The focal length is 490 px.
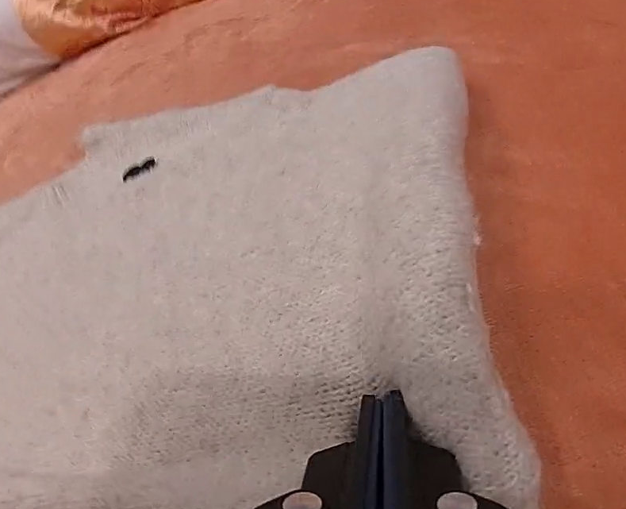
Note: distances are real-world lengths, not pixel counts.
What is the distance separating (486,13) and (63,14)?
2.278ft

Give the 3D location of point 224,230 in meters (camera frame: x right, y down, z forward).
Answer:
(-0.032, -0.009, 0.173)

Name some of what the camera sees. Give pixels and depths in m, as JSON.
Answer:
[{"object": "cardigan", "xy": [231, 285], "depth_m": 0.154}]

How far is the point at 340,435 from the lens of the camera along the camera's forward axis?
0.110m

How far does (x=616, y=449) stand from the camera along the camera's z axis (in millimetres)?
87

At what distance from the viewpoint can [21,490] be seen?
0.419 feet

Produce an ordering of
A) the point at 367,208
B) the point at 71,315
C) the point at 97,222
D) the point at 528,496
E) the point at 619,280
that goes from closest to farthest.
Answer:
1. the point at 528,496
2. the point at 619,280
3. the point at 367,208
4. the point at 71,315
5. the point at 97,222

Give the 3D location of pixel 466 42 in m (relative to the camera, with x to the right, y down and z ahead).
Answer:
(0.084, -0.123, 0.249)

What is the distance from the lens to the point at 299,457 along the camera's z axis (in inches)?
4.31

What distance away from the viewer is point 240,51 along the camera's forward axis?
359 mm

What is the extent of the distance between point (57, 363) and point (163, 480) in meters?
0.077

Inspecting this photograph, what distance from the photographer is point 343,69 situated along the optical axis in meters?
0.268

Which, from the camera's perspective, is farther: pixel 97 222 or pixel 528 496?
pixel 97 222

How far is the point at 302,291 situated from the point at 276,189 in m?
0.050

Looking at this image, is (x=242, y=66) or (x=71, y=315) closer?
(x=71, y=315)

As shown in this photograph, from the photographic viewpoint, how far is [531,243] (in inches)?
5.37

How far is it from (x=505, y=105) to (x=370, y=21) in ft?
0.547

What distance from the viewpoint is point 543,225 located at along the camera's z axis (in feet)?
0.457
